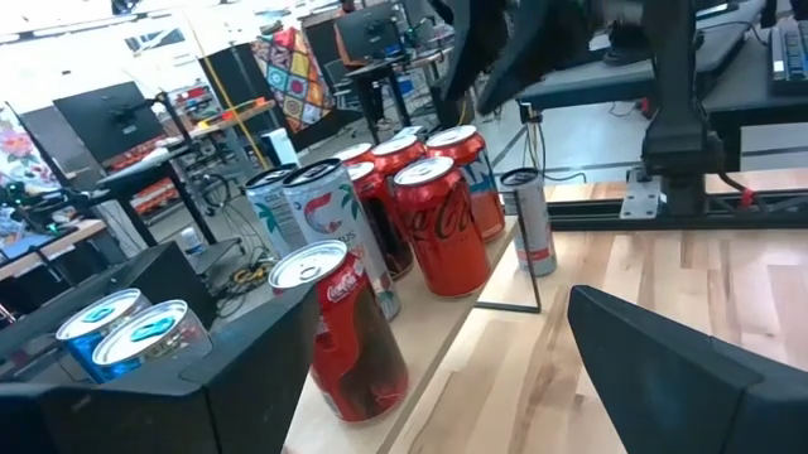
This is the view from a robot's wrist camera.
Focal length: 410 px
Question: Suppose the red Coca-Cola can @ [433, 197] is rotated so it points at the blue can @ [82, 332]. Does it then point left or right in the camera's view?
A: right B: left
Answer: B

Question: In a horizontally flipped print of this photo, which half, left or right, should you tell a friend to check for the blue can @ [82, 332]?
A: left B: right
Answer: B

Question: Seen from the camera, which direction should I sweep my arm to get from the blue-and-silver can @ [164, 329] over to the red Coca-Cola can @ [433, 197]: left or right?
A: right B: left
Answer: A

Question: Sweeping your gaze down the frame from its upper edge, which would you notice first, the red Coca-Cola can @ [433, 197] or the blue can @ [82, 332]?
A: the blue can B: the red Coca-Cola can
Answer: B

